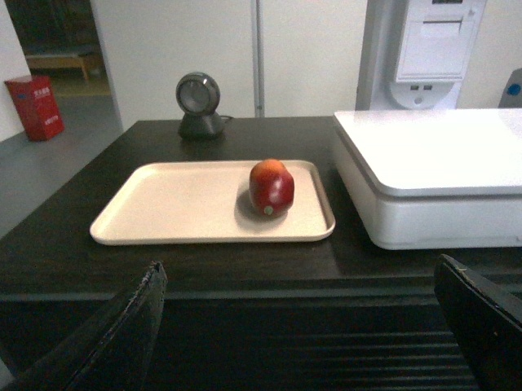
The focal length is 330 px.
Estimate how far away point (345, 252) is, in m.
0.373
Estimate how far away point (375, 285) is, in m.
0.339
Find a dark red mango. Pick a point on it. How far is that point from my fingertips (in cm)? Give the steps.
Where the fingertips would meet: at (298, 276), depth ≈ 10.0 cm
Dark red mango: at (271, 186), depth ≈ 40.6 cm
Forward = object depth - fingertip depth = 40.6 - 10.0 = 30.6 cm
Right of the fingertips ≈ -0.8 cm
Down from the fingertips ≈ -4.2 cm
Total distance = sqrt(forward^2 + right^2 + down^2) = sqrt(30.6^2 + (-0.8)^2 + (-4.2)^2) = 30.9 cm
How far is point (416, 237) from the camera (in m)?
0.340
